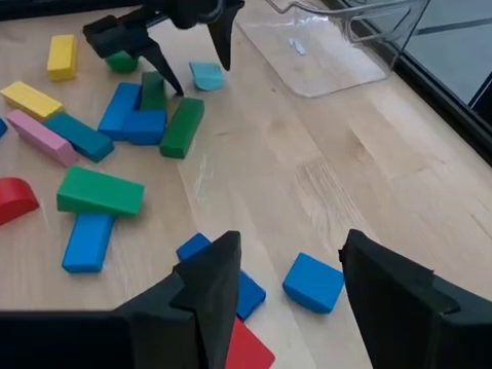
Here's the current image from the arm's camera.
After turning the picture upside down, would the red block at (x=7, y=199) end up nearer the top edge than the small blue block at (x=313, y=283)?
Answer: no
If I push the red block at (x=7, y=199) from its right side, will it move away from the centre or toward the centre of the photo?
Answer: away from the centre
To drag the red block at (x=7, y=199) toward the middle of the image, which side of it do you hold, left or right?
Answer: right
